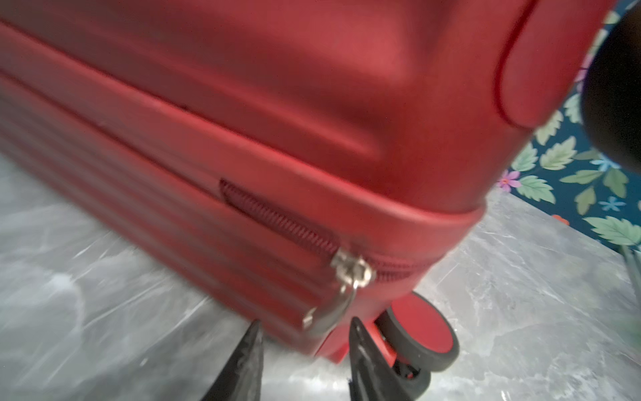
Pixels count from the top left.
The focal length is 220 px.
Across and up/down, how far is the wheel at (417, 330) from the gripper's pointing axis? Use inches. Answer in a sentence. The in-plane displacement from the gripper axis to the wheel at (417, 330) amounts to 2.8 in right and 1.7 in down.
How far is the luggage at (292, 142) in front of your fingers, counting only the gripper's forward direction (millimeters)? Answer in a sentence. Along the tool axis, the luggage at (292, 142) sits beyond the tool tip by 8 mm.
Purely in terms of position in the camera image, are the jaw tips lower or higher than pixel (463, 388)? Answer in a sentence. In the camera image, the jaw tips appear higher than pixel (463, 388).
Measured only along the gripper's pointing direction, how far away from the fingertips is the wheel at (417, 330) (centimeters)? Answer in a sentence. Projected onto the approach axis, the distance from the fingertips to the wheel at (417, 330) comes to 3.1 cm.
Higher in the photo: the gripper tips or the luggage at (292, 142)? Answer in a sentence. The luggage at (292, 142) is higher in the photo.
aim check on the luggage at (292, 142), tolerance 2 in no
